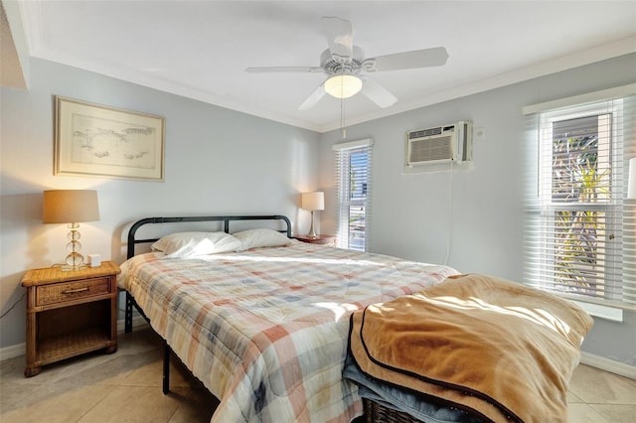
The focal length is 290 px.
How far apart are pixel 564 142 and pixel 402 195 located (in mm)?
1504

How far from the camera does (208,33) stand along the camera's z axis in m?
2.04

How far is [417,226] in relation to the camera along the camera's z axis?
3254 mm

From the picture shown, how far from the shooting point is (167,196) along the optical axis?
2.93m

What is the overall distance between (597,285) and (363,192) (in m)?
2.45

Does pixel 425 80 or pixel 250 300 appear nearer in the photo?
pixel 250 300

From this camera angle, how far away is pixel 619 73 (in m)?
2.11

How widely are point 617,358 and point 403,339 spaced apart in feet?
7.31

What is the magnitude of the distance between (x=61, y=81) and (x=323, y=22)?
229cm

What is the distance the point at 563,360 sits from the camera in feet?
3.45

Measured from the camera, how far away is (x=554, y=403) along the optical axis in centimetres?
84

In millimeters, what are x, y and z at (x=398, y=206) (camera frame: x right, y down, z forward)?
(968, -65, 3441)

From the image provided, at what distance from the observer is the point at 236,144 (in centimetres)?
346

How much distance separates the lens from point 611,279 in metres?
2.13

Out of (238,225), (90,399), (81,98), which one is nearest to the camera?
(90,399)

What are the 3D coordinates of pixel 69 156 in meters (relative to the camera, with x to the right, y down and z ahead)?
(-2.06, -0.46, 2.38)

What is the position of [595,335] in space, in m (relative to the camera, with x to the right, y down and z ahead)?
(2.14, 0.95, 2.21)

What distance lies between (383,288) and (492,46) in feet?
6.51

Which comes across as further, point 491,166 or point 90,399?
point 491,166

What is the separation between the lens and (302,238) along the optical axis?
3.88 meters

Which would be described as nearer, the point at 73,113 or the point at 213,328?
the point at 213,328

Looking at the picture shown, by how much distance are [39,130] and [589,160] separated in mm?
4335

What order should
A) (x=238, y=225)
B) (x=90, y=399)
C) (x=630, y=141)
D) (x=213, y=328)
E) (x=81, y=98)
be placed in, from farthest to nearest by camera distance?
(x=238, y=225) → (x=81, y=98) → (x=630, y=141) → (x=90, y=399) → (x=213, y=328)
